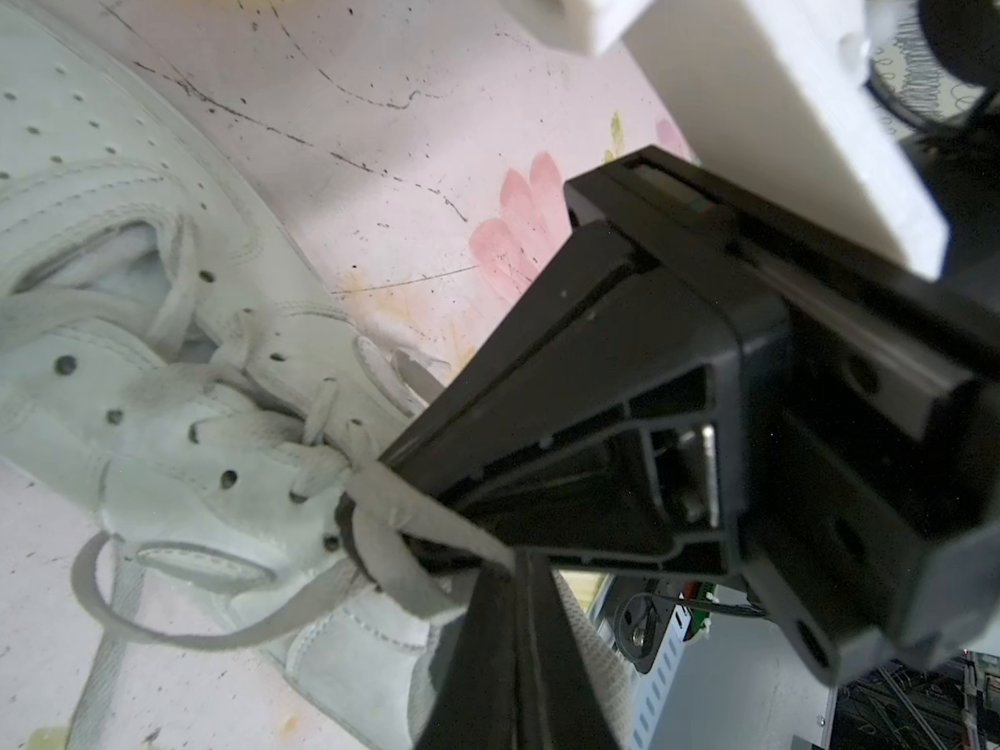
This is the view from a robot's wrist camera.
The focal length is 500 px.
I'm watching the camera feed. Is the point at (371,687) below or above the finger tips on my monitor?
The point at (371,687) appears below the finger tips in the photo.
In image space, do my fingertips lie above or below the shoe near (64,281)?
The fingertips appear below the shoe near (64,281) in the frame.
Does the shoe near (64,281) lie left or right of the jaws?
Left, judging by the image.
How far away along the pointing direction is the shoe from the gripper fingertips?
Close to 1.2 inches.
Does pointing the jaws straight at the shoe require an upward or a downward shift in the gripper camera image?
It has to go up to point at the shoe.
